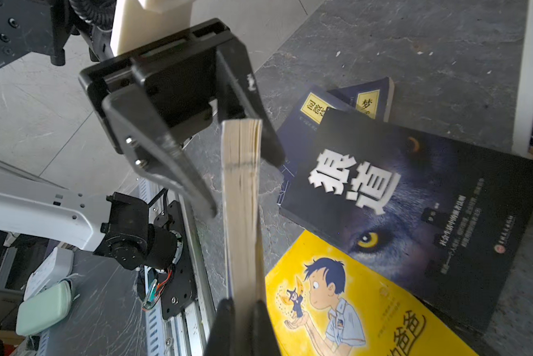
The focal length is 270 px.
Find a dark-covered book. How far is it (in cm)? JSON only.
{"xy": [420, 202], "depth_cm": 26.8}
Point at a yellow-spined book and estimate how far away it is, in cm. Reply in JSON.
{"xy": [366, 345], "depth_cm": 25.3}
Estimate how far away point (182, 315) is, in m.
0.425
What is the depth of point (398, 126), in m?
0.307
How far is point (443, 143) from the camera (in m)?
0.278
